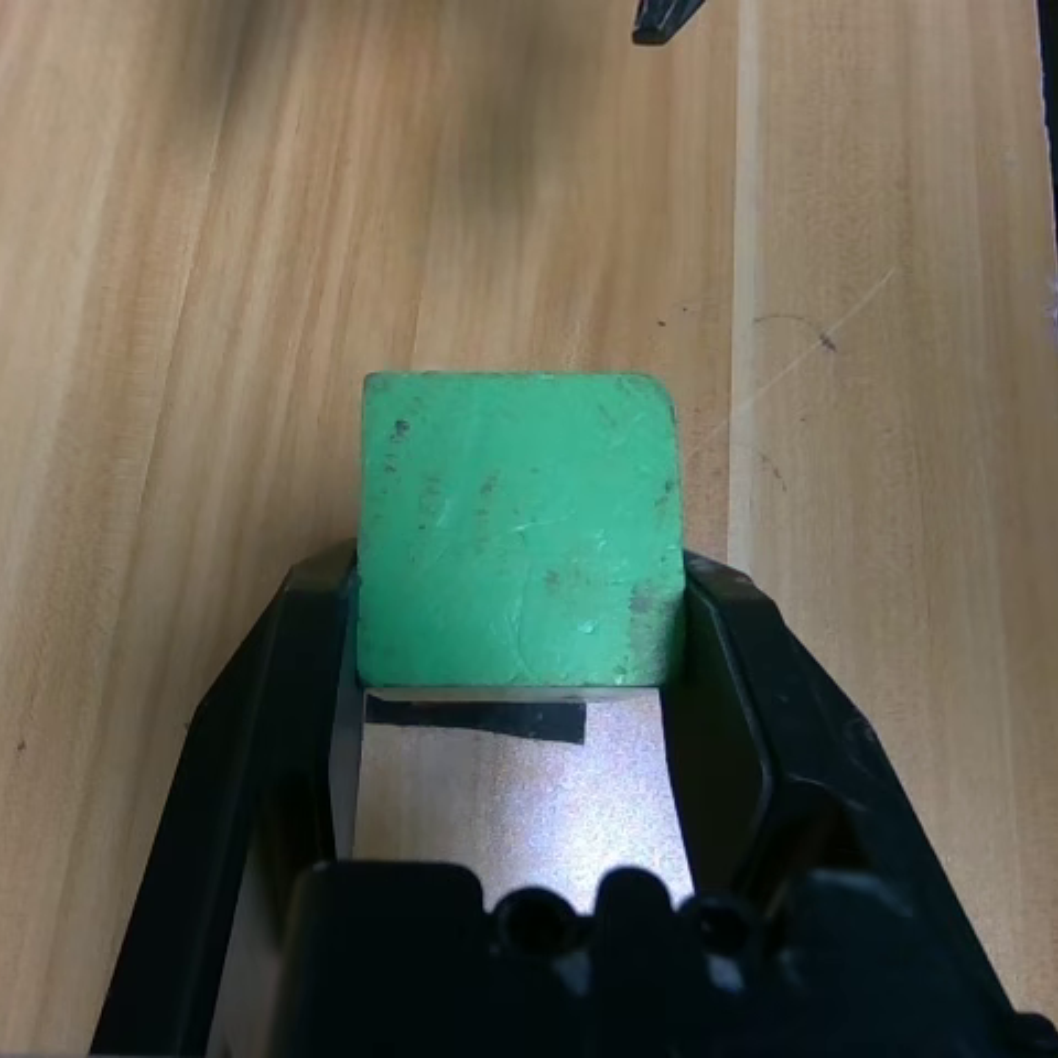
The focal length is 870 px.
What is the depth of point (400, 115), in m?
0.238
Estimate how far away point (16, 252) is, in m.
0.218
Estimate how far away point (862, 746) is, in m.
0.082
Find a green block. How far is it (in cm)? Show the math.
Location: (521, 560)
Opposite edges: (360, 529), (680, 533)
Apparent size = sqrt((680 - 360)**2 + (533 - 529)**2) = 320 px
True size ~ 3.9 cm
Distance = focal length * true size / apparent size = 870 * 3.9 / 320 = 10.6 cm
